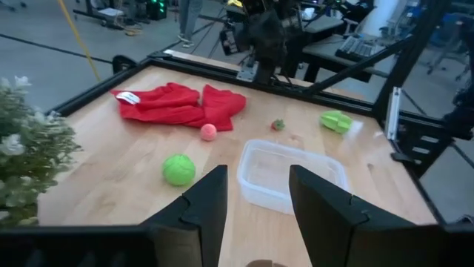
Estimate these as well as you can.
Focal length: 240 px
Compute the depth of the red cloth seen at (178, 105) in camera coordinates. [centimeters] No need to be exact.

Depth: 55 centimeters.

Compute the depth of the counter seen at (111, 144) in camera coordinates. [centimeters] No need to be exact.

Depth: 44 centimeters.

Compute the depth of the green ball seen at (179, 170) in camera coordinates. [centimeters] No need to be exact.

Depth: 37 centimeters.

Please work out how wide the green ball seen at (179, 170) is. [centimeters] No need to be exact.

About 5 centimeters across.

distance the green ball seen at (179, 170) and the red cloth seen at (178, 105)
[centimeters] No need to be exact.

About 22 centimeters, straight-line.

